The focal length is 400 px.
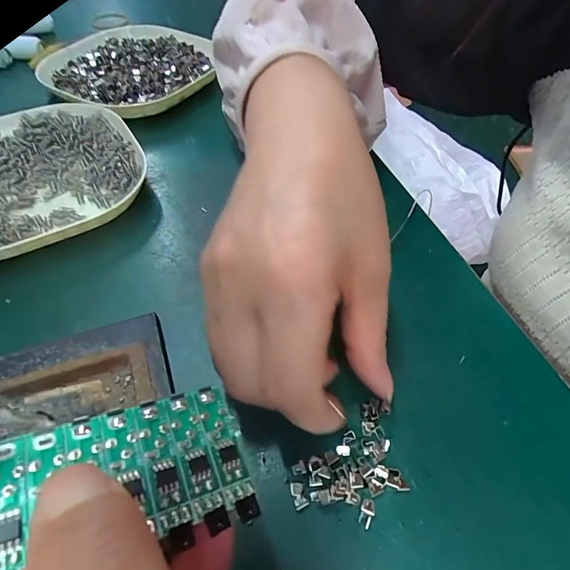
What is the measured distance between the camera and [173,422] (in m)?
0.107

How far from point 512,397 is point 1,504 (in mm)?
197

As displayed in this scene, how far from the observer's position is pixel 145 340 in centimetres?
18.9

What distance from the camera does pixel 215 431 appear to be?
10.8 centimetres

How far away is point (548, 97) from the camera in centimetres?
22.3

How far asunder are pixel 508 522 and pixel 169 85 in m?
0.375

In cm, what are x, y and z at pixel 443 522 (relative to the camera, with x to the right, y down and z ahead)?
(6.1, 9.2, 15.3)

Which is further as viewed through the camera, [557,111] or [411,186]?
[411,186]

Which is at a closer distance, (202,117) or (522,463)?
(522,463)

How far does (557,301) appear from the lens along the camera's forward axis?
8.63 inches

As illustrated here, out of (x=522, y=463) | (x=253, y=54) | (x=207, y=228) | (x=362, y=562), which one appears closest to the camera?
(x=362, y=562)

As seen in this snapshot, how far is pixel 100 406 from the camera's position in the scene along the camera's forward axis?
0.104 m

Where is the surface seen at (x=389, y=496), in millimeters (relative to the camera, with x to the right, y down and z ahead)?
(42, 84, 157)

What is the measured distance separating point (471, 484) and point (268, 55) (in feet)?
0.735

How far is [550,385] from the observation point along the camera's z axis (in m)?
0.191

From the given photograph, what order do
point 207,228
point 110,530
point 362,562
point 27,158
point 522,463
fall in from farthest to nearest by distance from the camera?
point 27,158
point 207,228
point 522,463
point 362,562
point 110,530

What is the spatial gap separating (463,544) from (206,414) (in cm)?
11.5

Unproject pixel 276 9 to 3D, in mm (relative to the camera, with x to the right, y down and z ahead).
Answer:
(-5, -155, 222)

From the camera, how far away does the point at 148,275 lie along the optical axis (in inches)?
9.00

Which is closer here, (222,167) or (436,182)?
(222,167)

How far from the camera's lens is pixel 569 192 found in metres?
0.214

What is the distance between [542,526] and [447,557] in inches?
1.63

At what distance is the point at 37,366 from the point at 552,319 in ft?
0.879
